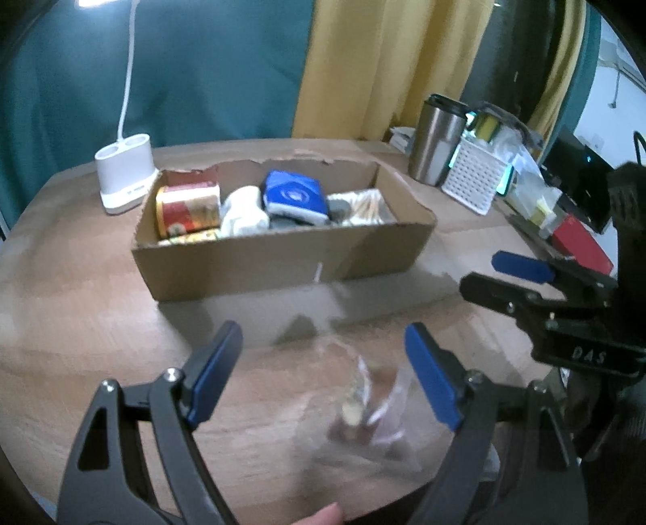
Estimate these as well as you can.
[request] If I'm looking through this camera, how far away is the point at column 362, row 233? Tell me briefly.
[reply] Close to 0.185 m.
[request] please estimate depth for the point at column 363, row 345
Tell me briefly.
[reply] Close to 0.190 m.
[request] What's the camera depth reading for the point at column 173, row 171? Tell me briefly.
[reply] I'd say 0.209 m.
[request] For this image, determine the depth of the point at column 296, row 353. Tell me briefly.
[reply] Depth: 0.176 m.
[request] how far apart the point at column 297, row 342 and the point at column 173, row 171
Tell me briefly.
[reply] Looks like 0.205 m.
[request] From where this photo was taken, how far away is the point at column 297, row 342? Tell me briefly.
[reply] Looks like 0.183 m.
[request] How far into the scene is the point at column 273, row 309, counting from the camera? Tell me briefly.
[reply] The point at column 273, row 309 sits about 0.200 m away.
[request] Range to the point at column 409, row 297? Tell me briefly.
[reply] 0.232 m or so.
